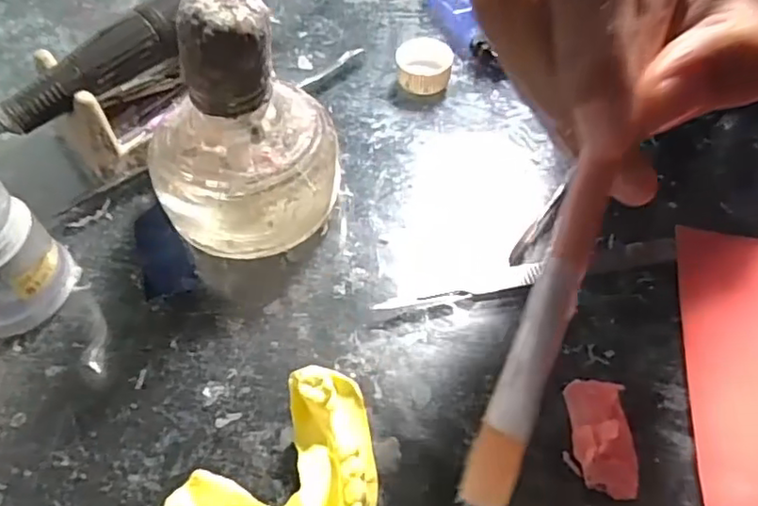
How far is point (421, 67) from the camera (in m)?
0.314
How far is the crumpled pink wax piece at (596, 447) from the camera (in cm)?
20.0
